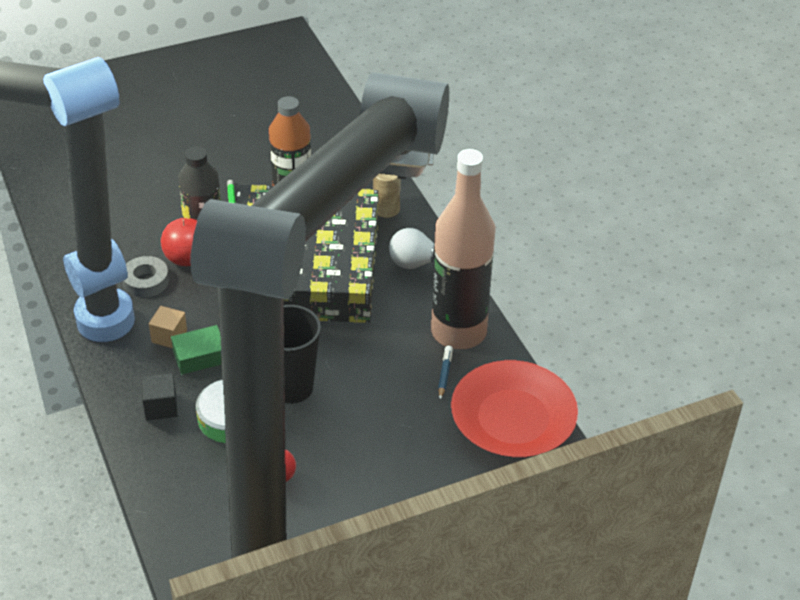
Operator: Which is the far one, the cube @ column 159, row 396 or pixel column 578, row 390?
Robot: Pixel column 578, row 390 is more distant.
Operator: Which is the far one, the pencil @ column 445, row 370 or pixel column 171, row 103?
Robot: Pixel column 171, row 103 is more distant.
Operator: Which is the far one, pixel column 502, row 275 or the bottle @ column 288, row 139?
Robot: Pixel column 502, row 275 is more distant.
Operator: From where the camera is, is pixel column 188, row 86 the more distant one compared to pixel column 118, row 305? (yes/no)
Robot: yes
